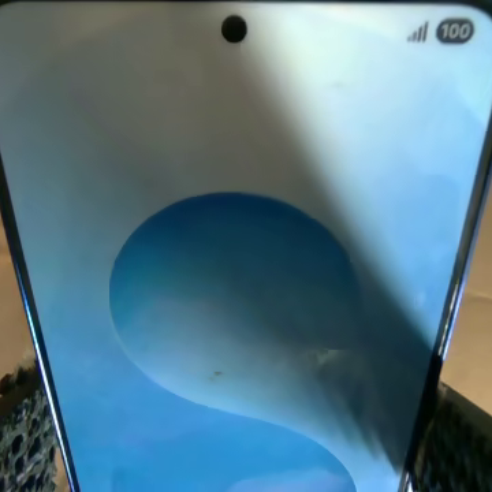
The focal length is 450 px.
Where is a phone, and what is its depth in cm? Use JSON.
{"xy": [242, 145], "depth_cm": 6.8}
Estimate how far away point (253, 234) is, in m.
0.073
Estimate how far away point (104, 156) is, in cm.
6.9
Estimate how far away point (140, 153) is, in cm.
6.9
